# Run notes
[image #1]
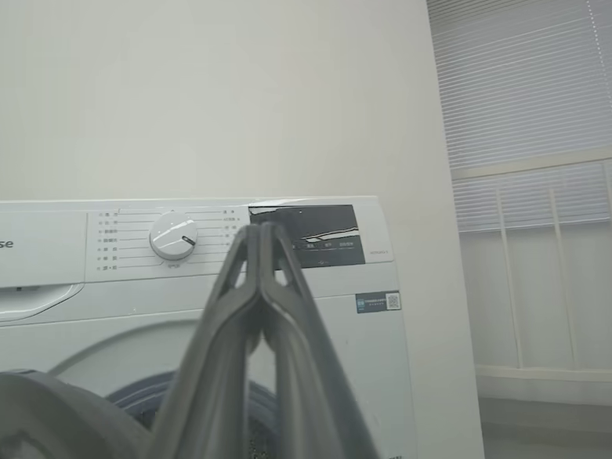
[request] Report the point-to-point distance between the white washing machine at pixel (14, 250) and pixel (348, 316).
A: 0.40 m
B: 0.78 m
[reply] A: 0.40 m
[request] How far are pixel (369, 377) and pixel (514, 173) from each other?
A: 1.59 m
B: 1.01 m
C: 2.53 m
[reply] A: 1.59 m
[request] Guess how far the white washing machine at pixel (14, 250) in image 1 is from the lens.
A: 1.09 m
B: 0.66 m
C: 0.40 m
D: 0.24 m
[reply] C: 0.40 m
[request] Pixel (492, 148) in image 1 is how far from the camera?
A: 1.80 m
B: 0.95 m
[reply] A: 1.80 m
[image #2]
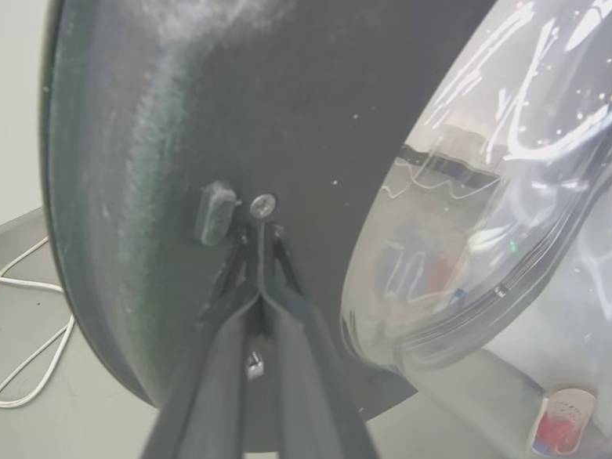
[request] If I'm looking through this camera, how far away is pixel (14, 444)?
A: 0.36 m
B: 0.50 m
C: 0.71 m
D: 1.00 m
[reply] B: 0.50 m
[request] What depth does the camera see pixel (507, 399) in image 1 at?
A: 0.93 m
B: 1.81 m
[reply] B: 1.81 m
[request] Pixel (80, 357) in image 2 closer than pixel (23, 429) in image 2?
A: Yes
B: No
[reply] B: No
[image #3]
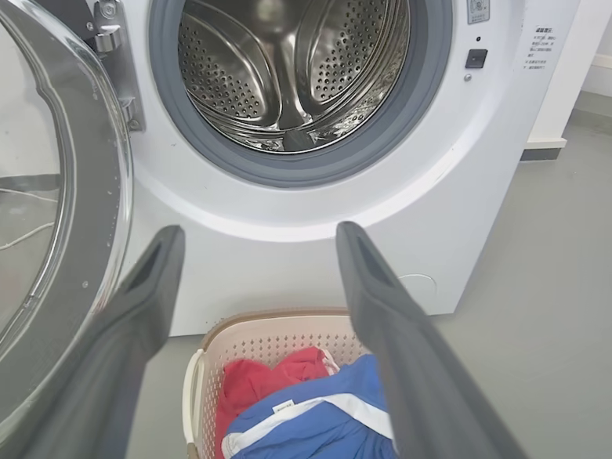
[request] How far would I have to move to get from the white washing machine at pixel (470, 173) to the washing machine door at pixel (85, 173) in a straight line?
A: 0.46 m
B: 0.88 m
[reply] A: 0.46 m
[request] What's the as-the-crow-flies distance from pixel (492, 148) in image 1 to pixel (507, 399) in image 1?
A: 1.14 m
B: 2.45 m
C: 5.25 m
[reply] A: 1.14 m
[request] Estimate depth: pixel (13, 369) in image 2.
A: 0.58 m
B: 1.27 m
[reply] A: 0.58 m
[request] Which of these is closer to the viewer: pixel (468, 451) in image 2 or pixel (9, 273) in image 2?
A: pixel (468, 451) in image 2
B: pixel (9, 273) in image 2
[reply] A: pixel (468, 451) in image 2
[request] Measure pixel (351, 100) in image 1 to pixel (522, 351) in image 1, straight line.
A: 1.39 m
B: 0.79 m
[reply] A: 1.39 m
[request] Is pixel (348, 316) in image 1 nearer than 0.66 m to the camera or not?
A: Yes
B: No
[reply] A: Yes
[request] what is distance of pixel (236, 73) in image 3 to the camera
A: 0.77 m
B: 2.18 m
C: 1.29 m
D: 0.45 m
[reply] A: 0.77 m
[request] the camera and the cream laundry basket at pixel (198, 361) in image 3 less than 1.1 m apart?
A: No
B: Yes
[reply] B: Yes
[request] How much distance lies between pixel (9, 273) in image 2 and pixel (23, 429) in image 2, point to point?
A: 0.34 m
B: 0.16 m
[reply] A: 0.34 m
